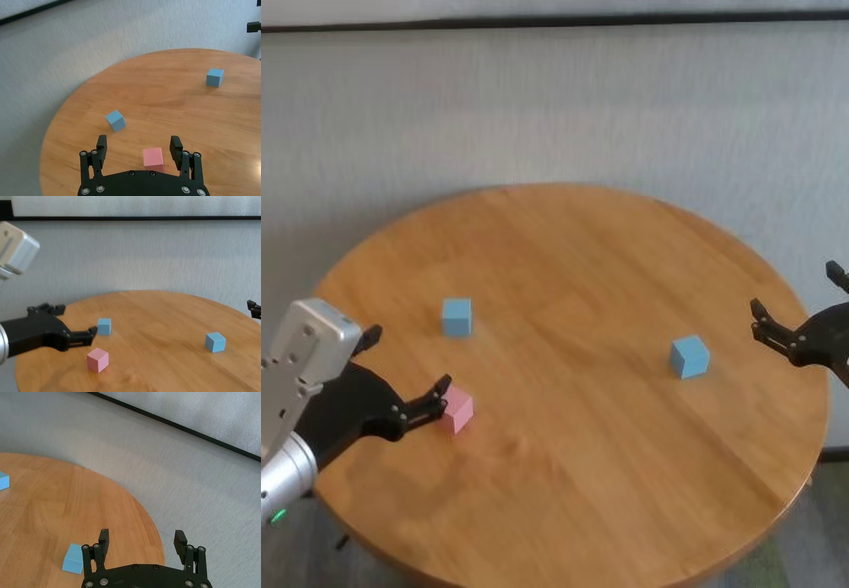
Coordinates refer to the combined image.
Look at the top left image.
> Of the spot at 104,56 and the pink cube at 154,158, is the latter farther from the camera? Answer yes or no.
No
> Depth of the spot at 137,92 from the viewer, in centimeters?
44.5 centimeters
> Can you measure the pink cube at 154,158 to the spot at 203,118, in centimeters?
14.5 centimeters
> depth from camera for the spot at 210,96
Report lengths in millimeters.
365 millimeters
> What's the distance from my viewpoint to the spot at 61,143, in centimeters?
36.6 centimeters
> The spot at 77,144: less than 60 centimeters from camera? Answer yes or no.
Yes
